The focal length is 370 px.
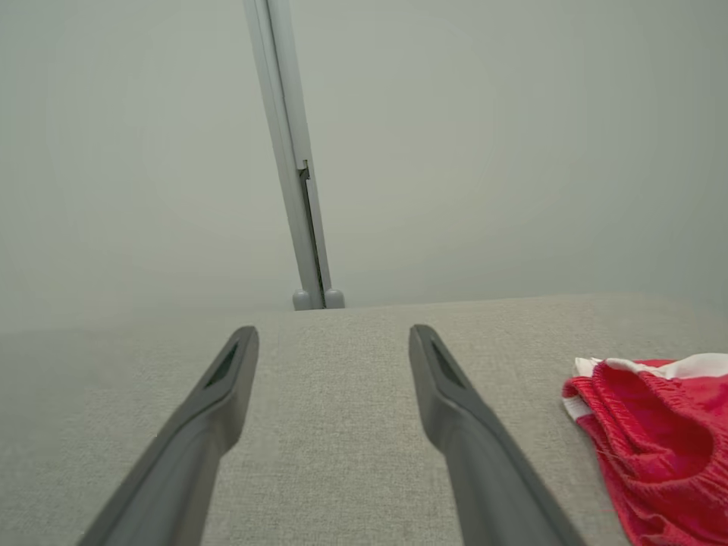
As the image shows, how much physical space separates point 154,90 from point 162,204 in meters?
0.208

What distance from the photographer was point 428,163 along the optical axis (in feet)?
2.283

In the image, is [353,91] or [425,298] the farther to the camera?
[425,298]

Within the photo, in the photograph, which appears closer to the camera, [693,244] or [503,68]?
[503,68]

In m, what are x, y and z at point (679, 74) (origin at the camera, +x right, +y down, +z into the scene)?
(0.492, -0.310, 0.632)

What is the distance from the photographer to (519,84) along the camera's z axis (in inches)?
25.44

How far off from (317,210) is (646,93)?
0.573 m

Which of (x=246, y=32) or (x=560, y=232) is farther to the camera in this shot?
(x=560, y=232)

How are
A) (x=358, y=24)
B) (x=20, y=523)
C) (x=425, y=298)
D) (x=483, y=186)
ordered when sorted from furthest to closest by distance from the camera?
(x=425, y=298)
(x=483, y=186)
(x=358, y=24)
(x=20, y=523)

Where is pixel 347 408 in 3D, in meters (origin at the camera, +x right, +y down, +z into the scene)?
(-0.013, 0.106, 0.285)

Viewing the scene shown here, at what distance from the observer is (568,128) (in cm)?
66.8

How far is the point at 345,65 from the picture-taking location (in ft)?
2.109

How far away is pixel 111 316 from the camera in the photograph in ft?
2.756

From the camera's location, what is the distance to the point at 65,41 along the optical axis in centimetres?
63.3

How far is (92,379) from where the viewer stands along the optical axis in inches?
13.63

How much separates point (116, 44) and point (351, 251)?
0.561 metres

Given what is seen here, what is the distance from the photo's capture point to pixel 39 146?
2.300 ft

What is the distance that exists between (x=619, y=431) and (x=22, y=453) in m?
0.430

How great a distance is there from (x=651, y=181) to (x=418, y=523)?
2.427ft

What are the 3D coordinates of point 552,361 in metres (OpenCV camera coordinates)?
(0.159, 0.076, 0.327)

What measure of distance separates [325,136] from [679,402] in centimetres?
61.8

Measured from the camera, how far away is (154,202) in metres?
0.739

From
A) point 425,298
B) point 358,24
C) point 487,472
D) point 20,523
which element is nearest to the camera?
point 487,472
